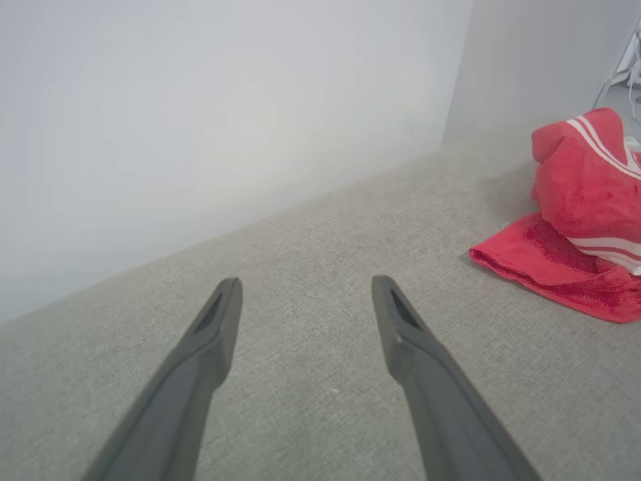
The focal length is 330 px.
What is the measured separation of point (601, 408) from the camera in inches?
7.37

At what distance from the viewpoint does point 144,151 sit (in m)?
0.371

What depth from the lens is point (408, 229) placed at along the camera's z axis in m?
0.316

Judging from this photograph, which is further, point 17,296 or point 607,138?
point 17,296

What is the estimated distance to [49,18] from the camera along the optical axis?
25.9cm

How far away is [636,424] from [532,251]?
0.130 metres

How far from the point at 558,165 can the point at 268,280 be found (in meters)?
0.255

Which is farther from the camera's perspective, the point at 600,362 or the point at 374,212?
the point at 374,212

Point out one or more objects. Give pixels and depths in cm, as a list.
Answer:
- white wall (152, 99): 34.8 cm
- garment (593, 200): 24.8 cm

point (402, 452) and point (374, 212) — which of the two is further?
point (374, 212)

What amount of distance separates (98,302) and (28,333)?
5.2 cm

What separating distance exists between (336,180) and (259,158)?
6.25 inches

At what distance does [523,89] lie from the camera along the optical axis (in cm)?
75.5

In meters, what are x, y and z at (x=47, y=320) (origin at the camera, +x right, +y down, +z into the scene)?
(-0.215, 0.063, 0.250)

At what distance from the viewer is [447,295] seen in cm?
24.9

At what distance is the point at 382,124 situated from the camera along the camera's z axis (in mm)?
574

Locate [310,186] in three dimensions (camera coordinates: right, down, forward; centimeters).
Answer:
(-1.7, -9.1, 54.9)

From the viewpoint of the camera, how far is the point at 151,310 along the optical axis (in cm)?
25.0
